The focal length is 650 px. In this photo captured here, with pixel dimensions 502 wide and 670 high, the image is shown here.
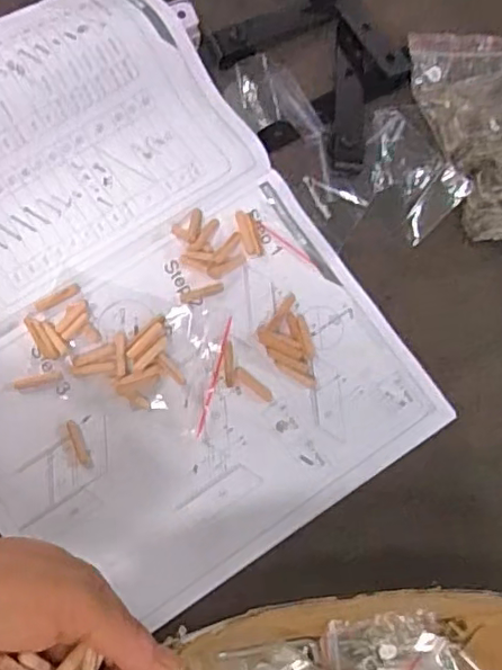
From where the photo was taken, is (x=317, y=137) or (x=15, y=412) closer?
(x=15, y=412)

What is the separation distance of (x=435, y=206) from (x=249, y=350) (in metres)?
0.17

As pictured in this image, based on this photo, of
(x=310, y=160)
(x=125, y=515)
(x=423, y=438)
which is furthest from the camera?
(x=310, y=160)

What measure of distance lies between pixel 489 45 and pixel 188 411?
1.150 feet

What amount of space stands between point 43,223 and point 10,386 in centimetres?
11.3

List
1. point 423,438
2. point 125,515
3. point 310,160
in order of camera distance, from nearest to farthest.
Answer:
1. point 125,515
2. point 423,438
3. point 310,160

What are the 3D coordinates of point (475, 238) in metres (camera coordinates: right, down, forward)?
(0.149, -0.063, 0.461)

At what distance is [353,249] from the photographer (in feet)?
1.53

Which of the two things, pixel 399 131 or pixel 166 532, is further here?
pixel 399 131

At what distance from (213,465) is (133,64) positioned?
0.28 metres

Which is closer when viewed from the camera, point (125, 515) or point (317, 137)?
point (125, 515)

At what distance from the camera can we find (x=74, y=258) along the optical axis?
0.43 metres

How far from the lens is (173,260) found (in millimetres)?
440

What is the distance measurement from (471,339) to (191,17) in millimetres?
297

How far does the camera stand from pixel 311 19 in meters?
0.52

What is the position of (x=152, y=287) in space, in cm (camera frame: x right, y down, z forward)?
(-6.7, -3.0, 43.5)

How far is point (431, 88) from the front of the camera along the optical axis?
19.52 inches

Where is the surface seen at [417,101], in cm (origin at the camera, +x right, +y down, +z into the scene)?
(11.6, -16.4, 49.4)

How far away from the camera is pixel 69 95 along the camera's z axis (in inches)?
17.78

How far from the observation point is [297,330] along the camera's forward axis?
1.431 feet

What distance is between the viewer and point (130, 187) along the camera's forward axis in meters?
0.45

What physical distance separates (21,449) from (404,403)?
0.25 m

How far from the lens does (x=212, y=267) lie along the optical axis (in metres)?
0.44
